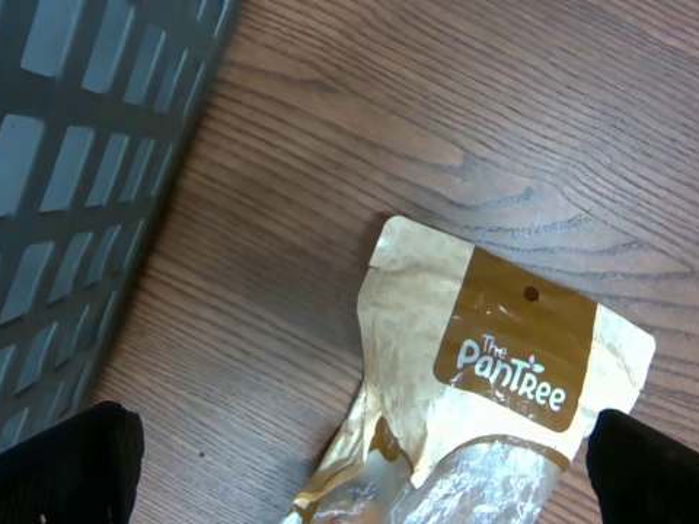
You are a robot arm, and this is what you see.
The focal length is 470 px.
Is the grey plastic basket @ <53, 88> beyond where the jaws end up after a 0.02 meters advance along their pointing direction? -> Yes.
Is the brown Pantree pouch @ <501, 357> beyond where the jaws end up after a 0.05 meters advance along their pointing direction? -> Yes.
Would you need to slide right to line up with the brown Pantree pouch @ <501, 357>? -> Yes.
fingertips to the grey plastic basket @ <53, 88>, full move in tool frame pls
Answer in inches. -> Left 2.9 inches, up 2.4 inches, forward 1.9 inches.
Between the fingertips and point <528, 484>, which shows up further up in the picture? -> The fingertips.
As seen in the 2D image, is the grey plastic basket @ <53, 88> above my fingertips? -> Yes.
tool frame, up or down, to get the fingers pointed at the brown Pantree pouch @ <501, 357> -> Down.
